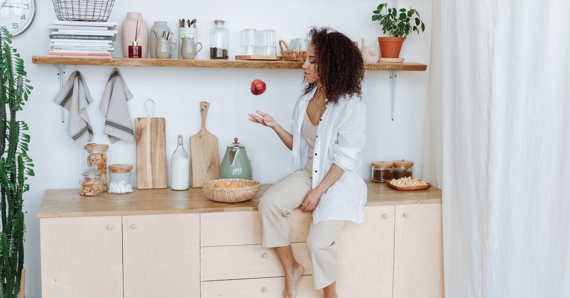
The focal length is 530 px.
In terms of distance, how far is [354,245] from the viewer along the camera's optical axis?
8.86 ft

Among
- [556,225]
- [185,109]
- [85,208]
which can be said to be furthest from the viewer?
[185,109]

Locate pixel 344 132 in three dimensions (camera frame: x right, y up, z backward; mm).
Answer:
(287, 78, -2549)

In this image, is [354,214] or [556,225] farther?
[354,214]

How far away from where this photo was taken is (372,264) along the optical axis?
2.75m

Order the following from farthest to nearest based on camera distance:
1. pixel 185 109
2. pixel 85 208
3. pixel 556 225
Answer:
1. pixel 185 109
2. pixel 85 208
3. pixel 556 225

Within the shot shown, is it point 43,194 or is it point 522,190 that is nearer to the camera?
point 522,190

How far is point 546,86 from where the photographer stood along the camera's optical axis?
214 centimetres

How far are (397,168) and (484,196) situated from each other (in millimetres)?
765

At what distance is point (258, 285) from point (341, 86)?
106 centimetres

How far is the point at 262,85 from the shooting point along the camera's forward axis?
8.92ft

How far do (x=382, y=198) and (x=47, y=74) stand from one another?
189 centimetres

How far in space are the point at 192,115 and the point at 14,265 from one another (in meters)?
1.17

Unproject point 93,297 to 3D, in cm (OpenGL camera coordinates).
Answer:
(-89, -69, -246)

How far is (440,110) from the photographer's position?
3053mm

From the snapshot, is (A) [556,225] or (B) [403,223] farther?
(B) [403,223]

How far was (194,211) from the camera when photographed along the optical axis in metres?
2.51

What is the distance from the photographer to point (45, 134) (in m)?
2.85

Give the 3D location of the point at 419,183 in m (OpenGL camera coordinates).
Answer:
(0.77, -0.20, -3.03)

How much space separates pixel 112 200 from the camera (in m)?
2.64

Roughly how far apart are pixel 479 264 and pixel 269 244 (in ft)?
3.33

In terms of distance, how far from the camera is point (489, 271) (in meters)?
2.47

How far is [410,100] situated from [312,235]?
49.7 inches
